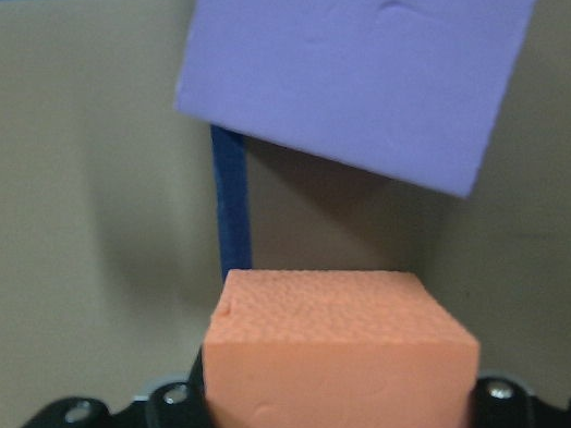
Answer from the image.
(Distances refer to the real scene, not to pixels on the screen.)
Distance, the spot at (407, 203) to the spot at (486, 160)?
28 mm.

What's the distance to the spot at (345, 77) from the camera position?
95 mm.

I'm trying to figure out if the spot at (40, 396) or the spot at (440, 419) is closer to the camera. Which?
The spot at (440, 419).

From where the camera stands, is the spot at (486, 160) or the spot at (209, 414) closer?
The spot at (209, 414).

Tell me how far into the scene the spot at (549, 305) sits, measured from the camera.
168 mm.

depth from camera for the spot at (407, 203)
164 mm.

